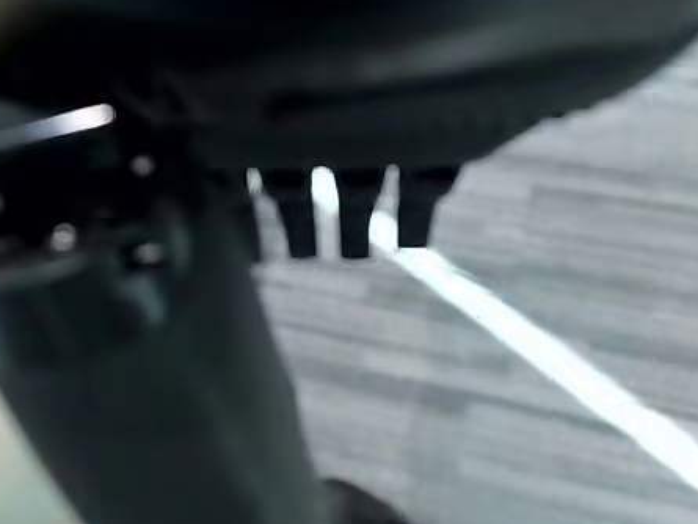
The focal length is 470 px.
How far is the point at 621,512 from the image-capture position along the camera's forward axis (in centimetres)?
57.0

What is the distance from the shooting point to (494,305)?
2.200 feet

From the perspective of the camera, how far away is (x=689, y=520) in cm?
56.5

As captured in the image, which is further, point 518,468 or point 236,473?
point 518,468

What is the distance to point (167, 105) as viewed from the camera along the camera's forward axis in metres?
0.06

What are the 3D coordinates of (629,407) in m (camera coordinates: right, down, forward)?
(0.367, 0.190, 0.617)

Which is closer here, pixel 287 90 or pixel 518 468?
pixel 287 90

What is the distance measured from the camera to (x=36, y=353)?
61mm

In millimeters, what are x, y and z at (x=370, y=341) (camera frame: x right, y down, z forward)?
(30, 110, 652)

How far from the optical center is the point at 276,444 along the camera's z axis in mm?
89

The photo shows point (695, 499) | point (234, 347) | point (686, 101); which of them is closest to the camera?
point (234, 347)

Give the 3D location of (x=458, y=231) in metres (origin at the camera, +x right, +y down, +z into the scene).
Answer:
(0.166, -0.046, 0.711)

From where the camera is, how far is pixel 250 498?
3.45 inches

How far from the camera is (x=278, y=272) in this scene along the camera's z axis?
2.257ft

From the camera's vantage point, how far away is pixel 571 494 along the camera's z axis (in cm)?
57.6

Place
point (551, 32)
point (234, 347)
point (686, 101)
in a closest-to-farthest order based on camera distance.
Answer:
1. point (551, 32)
2. point (234, 347)
3. point (686, 101)

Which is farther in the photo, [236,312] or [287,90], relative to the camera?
[236,312]

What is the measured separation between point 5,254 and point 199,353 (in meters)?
0.03

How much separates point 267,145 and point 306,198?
0.128 ft

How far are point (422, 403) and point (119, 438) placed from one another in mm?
590

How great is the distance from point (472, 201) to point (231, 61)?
0.71 m

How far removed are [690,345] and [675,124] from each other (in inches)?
14.86

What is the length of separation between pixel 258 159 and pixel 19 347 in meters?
0.04
